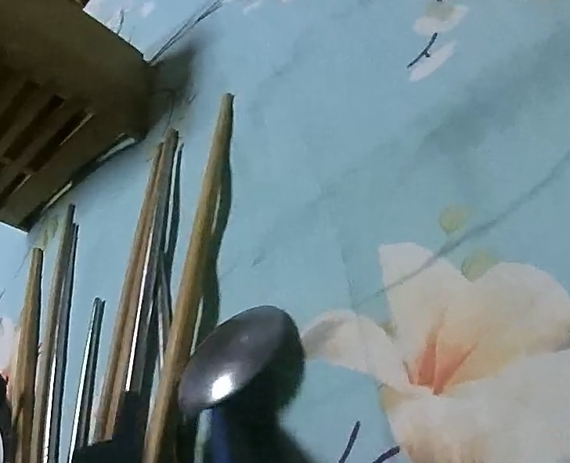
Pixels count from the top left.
Operator: How far does the camera sit from the wooden chopstick at (190,285)? Report lengths in meters. A rough figure will do. Leave out the unit.
Robot: 0.15
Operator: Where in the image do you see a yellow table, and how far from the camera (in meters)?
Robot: no yellow table in this image
